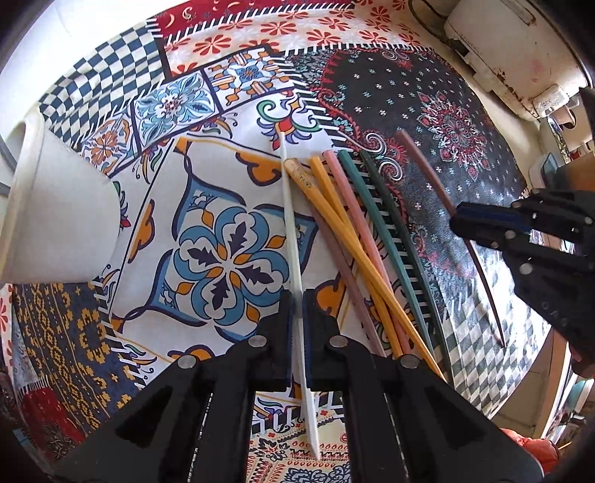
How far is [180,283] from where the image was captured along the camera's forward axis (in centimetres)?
12.3

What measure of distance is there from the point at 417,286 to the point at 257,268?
10.7 cm

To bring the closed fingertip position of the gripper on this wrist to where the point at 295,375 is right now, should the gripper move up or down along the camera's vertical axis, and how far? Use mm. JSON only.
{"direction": "down", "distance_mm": 48}

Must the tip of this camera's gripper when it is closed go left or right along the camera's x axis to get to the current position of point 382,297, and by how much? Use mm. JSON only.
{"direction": "right", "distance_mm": 51}

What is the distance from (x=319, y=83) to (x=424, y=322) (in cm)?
20.3

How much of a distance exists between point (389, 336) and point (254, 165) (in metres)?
0.141

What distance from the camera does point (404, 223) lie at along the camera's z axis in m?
0.140

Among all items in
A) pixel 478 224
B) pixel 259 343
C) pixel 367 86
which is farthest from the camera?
pixel 367 86

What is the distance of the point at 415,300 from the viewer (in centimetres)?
13.5

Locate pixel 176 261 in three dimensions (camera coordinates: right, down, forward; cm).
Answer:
(-7.4, 1.4, 12.4)

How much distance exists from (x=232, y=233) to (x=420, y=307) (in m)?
0.134

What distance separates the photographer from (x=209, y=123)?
141 millimetres

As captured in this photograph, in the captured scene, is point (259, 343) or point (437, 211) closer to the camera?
point (259, 343)

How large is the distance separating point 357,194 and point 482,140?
19.2 centimetres

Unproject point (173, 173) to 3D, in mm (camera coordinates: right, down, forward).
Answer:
(-83, -44, 131)

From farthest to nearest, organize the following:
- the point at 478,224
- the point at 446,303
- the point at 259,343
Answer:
the point at 446,303 > the point at 478,224 > the point at 259,343

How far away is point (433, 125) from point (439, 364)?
0.682ft

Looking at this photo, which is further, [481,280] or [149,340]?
[481,280]

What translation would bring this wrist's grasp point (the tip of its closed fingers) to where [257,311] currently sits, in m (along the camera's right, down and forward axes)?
(-0.023, 0.007, -0.004)

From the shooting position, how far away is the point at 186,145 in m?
0.136

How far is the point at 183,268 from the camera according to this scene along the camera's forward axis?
4.89 inches

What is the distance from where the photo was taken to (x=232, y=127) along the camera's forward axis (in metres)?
0.140

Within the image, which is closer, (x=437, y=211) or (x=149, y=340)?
(x=149, y=340)

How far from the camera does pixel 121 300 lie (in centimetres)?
11.4

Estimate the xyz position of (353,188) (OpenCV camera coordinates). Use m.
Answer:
(0.036, -0.034, 0.145)

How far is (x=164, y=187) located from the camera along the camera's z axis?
0.423ft

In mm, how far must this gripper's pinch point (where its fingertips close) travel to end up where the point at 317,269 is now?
21
